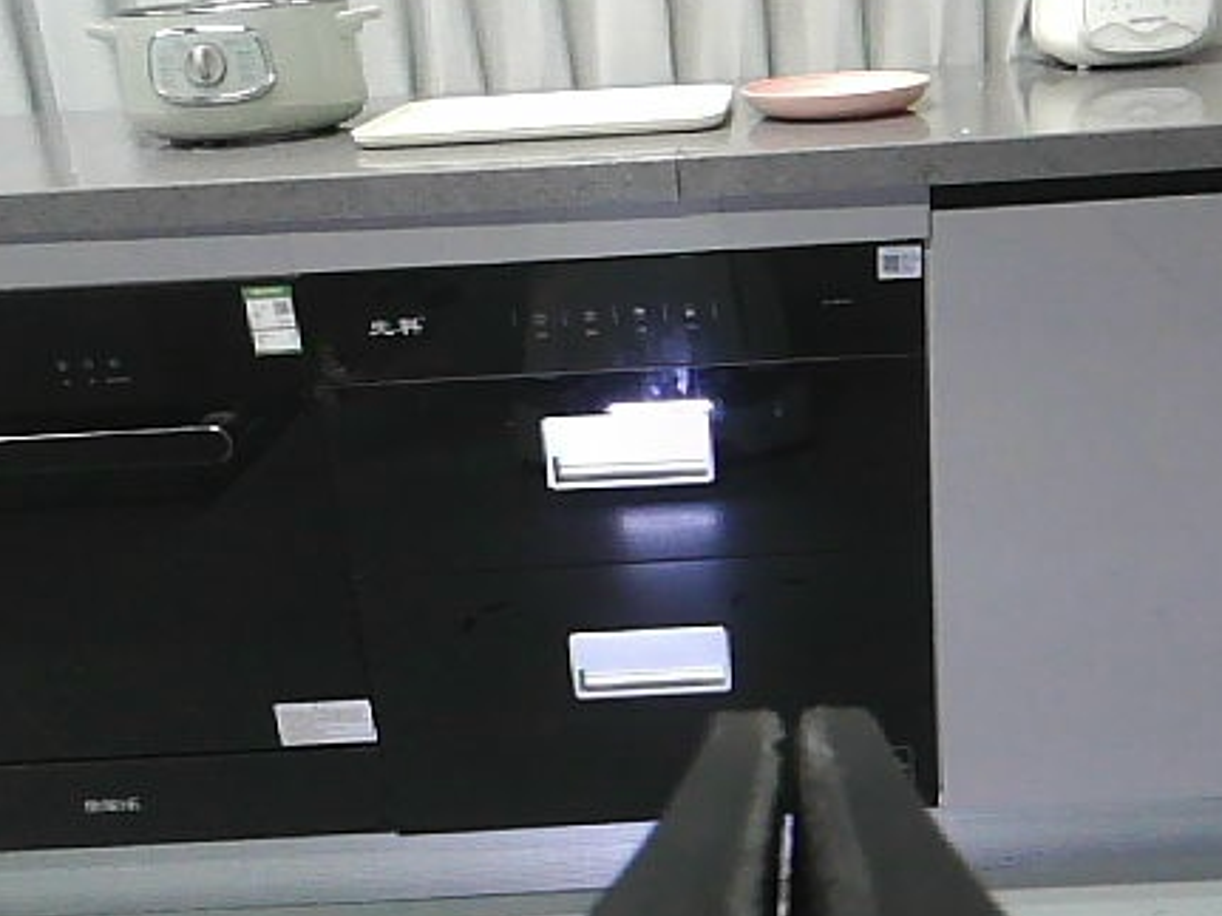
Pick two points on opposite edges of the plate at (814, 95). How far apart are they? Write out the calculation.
True span ≈ 18.2 cm
Endpoints: (744, 95), (922, 95)
Span in the image = 922 - 744 = 178 px
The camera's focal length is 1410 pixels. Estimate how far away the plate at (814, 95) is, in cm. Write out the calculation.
Depth = focal length · true span / span in the image = 1410 · 18.2 / 178 = 144.2 cm
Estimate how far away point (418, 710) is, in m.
1.497
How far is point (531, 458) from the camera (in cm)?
138.7
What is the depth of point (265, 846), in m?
1.569
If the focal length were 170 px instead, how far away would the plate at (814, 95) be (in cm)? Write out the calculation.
Depth = focal length · true span / span in the image = 170 · 18.2 / 178 = 17.4 cm
